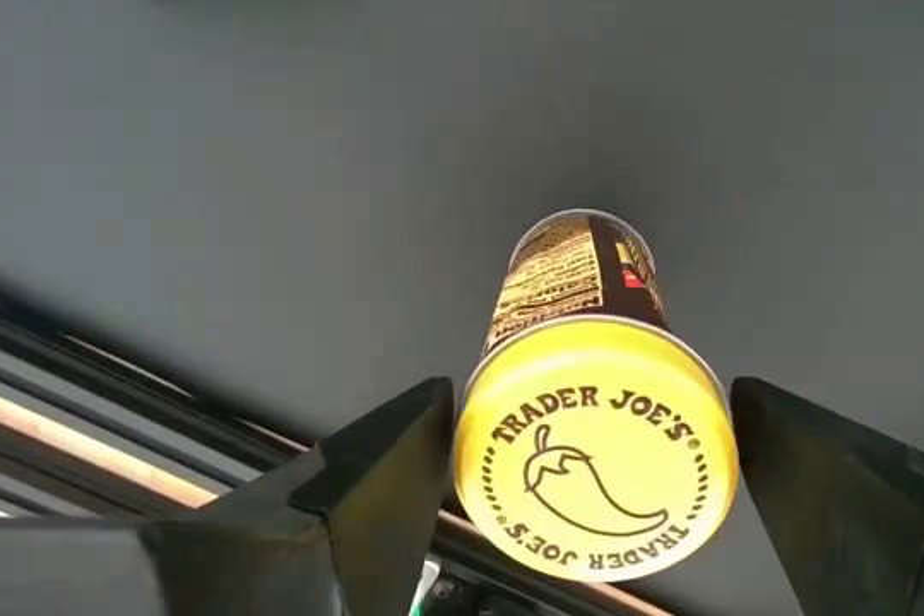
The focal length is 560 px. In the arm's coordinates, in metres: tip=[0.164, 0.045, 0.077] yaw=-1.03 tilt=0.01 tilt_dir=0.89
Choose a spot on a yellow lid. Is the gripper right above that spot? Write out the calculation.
Yellow lid: pixel (596, 461)
Going straight down, the gripper lands at: (589, 409)
Error right in the picture ≈ 0.000 m
Error up in the picture ≈ 0.004 m
Picture right, in the arm's axes = (cos(yaw), sin(yaw)) = (cos(-1.03), sin(-1.03)) = (0.515, -0.857)
Picture up, in the arm's axes = (-sin(yaw), cos(yaw)) = (0.857, 0.515)
Move = error right * picture right + error up * picture up = 0.000 * (0.515, -0.857) + 0.004 * (0.857, 0.515) = (0.003, 0.002) m
New position = tip + move = (0.164, 0.045) + (0.003, 0.002) = (0.167, 0.047) m
Length of the move = sqrt(0.003^2 + 0.002^2) = 0.004 m
Lined up (within 0.02 m)? 0.004 < 0.02, so yes
